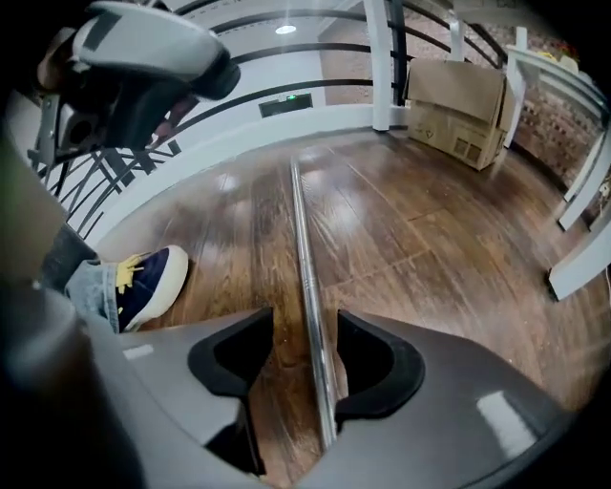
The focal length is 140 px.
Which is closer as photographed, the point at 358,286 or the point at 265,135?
the point at 358,286

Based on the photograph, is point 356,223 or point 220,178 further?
point 220,178

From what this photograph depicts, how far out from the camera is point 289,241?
0.200 m

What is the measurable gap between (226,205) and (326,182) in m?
0.221

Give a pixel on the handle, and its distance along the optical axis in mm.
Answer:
[304,240], 193 mm

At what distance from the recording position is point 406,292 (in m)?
0.131

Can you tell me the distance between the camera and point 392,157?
31.9cm

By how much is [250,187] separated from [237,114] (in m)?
0.462

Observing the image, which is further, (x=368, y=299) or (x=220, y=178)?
(x=220, y=178)

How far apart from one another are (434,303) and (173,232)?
486mm

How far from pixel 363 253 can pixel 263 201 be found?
0.681 feet

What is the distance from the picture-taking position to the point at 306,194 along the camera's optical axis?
26.3cm

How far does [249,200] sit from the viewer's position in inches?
11.23

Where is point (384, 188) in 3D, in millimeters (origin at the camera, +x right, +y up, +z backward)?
(146, 97, -242)

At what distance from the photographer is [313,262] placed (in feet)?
0.564

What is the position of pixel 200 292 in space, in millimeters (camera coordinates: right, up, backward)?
(-145, -72, -168)

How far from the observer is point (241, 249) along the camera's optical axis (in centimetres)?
20.5

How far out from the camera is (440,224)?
0.171 metres
